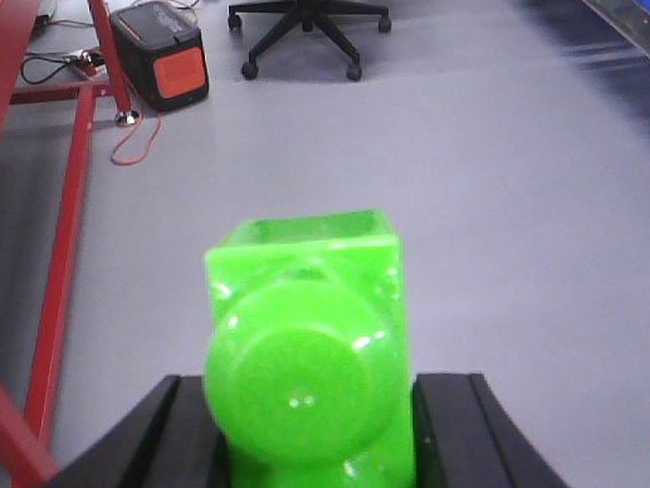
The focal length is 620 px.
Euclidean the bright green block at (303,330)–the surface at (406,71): 2.35 m
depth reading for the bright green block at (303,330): 0.09 m
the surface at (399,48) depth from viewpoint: 2.44 m
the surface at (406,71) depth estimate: 2.32 m
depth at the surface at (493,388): 1.40 m
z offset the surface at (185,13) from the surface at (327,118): 0.53 m
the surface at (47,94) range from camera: 1.98 m
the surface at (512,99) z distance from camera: 2.18 m
